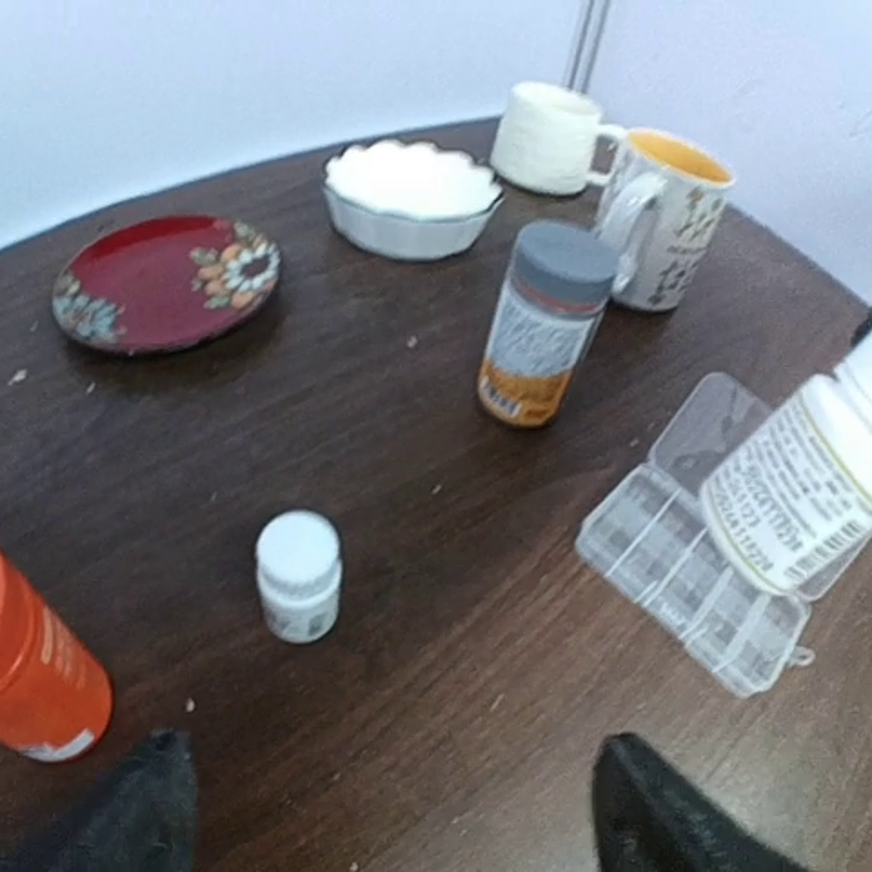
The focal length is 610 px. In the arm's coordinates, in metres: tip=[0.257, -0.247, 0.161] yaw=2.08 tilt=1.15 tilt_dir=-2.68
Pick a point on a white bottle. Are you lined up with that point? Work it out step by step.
White bottle: at (818, 476)
Where the gripper would land if lowered vertically: (355, 843)
Gap right in the image ≈ 0.079 m
Gap up in the image ≈ 0.041 m
Image right, in the arm's axes = (cos(yaw), sin(yaw)) = (cos(2.08), sin(2.08)) = (-0.487, 0.873)
Image up, in the arm's axes = (-sin(yaw), cos(yaw)) = (-0.873, -0.487)
Move = gap right · image right + gap up · image up = 0.079 · (-0.487, 0.873) + 0.041 · (-0.873, -0.487) = (-0.074, 0.049) m
Target = tip + move = (0.257, -0.247) + (-0.074, 0.049) = (0.183, -0.198) m
Length of the move = √((-0.074)² + 0.049²) = 0.089 m
Lined up (within 0.02 m)? 0.089 ≥ 0.02, so no
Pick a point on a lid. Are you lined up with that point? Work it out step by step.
Lid: at (567, 264)
Where the gripper would land if lowered vertically: (355, 843)
Gap right in the image ≈ 0.084 m
Gap up in the image ≈ 0.222 m
Image right, in the arm's axes = (cos(yaw), sin(yaw)) = (cos(2.08), sin(2.08)) = (-0.487, 0.873)
Image up, in the arm's axes = (-sin(yaw), cos(yaw)) = (-0.873, -0.487)
Move = gap right · image right + gap up · image up = 0.084 · (-0.487, 0.873) + 0.222 · (-0.873, -0.487) = (-0.235, -0.035) m
Target = tip + move = (0.257, -0.247) + (-0.235, -0.035) = (0.022, -0.282) m
Length of the move = √((-0.235)² + (-0.035)²) = 0.238 m
Lined up (within 0.02 m)? 0.238 ≥ 0.02, so no
